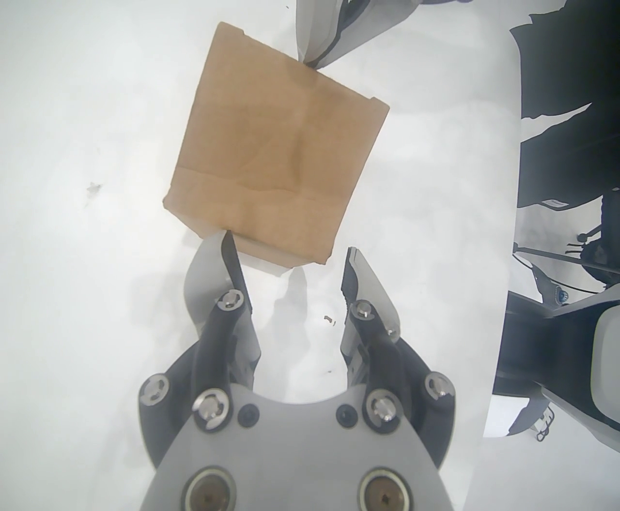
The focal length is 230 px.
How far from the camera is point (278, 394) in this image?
0.183 m

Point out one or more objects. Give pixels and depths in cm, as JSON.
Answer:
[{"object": "carton", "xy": [281, 165], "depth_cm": 11.0}]

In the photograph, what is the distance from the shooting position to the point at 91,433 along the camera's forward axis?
148 mm

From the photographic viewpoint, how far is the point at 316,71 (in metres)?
0.101

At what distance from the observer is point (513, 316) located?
2.113 feet

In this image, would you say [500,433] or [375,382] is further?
[500,433]

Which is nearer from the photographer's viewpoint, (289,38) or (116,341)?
(116,341)

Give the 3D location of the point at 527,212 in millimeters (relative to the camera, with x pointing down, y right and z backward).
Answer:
(-247, 1321, -1274)

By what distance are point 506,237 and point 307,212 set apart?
0.288 m

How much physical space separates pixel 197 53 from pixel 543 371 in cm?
88.9

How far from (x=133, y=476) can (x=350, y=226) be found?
258 mm

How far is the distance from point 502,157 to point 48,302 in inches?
18.93

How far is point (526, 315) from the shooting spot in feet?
2.064

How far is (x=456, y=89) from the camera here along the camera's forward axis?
27.3 centimetres

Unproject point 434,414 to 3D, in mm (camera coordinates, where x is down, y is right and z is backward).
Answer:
(46, 38, -64)

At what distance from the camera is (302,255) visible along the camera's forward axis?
0.401 feet

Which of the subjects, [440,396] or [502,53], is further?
[502,53]

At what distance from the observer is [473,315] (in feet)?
0.796
